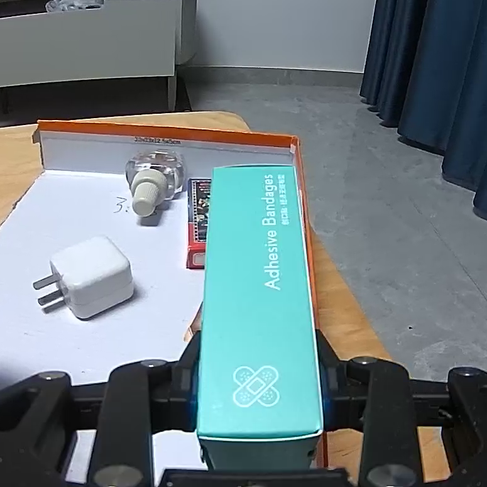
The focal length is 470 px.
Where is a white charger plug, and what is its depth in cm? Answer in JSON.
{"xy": [89, 276], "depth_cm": 25.3}
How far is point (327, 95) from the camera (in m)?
1.78
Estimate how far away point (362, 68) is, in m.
1.85
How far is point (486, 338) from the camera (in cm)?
79.6
